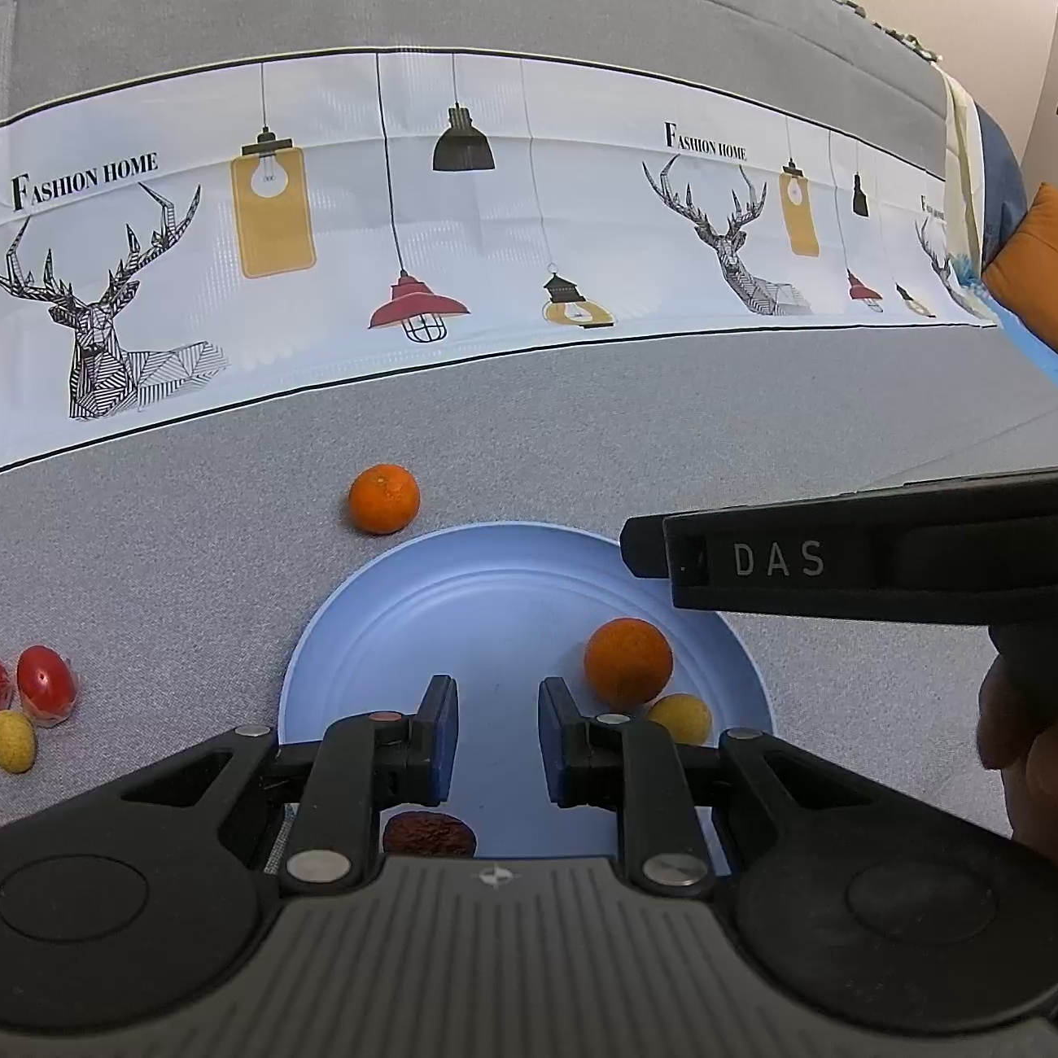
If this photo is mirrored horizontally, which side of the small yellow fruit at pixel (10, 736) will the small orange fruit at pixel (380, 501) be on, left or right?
Left.
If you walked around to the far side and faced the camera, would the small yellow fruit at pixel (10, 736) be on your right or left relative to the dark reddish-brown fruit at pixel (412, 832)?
Right.
